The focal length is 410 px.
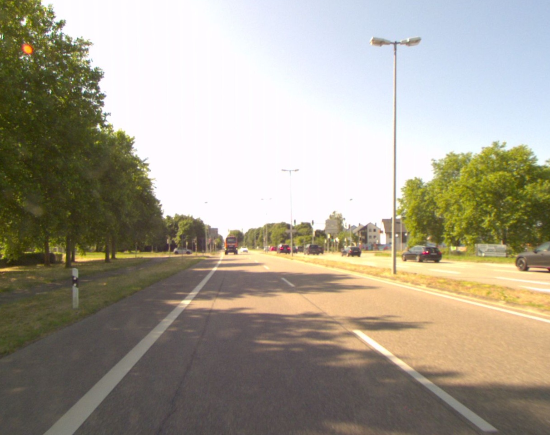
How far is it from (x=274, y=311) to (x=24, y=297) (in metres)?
10.2

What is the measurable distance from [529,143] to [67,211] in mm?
52448

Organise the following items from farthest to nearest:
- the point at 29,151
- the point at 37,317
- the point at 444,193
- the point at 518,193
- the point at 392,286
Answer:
the point at 444,193, the point at 518,193, the point at 29,151, the point at 392,286, the point at 37,317

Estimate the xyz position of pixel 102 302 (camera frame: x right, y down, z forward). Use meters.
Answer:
(-5.28, 2.57, 11.95)

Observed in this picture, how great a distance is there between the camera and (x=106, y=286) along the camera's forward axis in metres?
17.1

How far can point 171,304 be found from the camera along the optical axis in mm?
11631

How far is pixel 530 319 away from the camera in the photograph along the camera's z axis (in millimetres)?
8595

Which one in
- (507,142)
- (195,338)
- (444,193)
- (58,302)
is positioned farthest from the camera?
(444,193)

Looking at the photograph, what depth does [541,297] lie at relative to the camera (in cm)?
1195

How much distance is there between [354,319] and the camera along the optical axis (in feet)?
29.3

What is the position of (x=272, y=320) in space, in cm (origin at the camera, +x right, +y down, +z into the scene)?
(-9, 227, 891)

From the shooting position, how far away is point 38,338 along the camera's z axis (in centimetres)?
700

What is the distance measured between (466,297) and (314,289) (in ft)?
16.6

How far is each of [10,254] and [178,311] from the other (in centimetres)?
3658

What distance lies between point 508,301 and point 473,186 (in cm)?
4708

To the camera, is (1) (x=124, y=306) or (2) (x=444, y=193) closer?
(1) (x=124, y=306)

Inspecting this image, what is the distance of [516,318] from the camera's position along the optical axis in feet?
29.2

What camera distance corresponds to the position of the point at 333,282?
57.2ft

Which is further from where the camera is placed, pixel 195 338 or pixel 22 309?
pixel 22 309

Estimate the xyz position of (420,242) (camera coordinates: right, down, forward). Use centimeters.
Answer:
(2256, 414, 6736)

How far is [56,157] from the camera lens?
22.8m

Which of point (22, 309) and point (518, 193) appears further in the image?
point (518, 193)

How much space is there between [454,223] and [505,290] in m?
48.5
